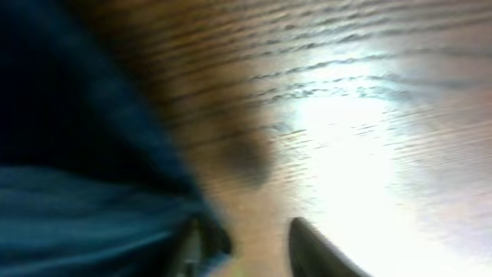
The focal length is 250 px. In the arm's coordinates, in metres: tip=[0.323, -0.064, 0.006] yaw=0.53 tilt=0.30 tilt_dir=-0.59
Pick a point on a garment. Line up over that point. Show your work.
Garment: at (101, 199)
Going straight down, the gripper lands at: (239, 198)
Gap right in the picture ≈ -0.051 m
Gap up in the picture ≈ 0.012 m
Picture right, in the arm's axes = (cos(yaw), sin(yaw)) = (cos(0.53), sin(0.53)) = (0.863, 0.506)
Picture up, in the arm's axes = (-sin(yaw), cos(yaw)) = (-0.506, 0.863)
Move = gap right * picture right + gap up * picture up = -0.051 * (0.863, 0.506) + 0.012 * (-0.506, 0.863) = (-0.050, -0.015) m
New position = tip + move = (0.323, -0.064) + (-0.050, -0.015) = (0.273, -0.079) m
Length of the move = sqrt((-0.050)^2 + (-0.015)^2) = 0.052 m
Lined up to begin with (within 0.02 m)? 0.052 >= 0.02, so no
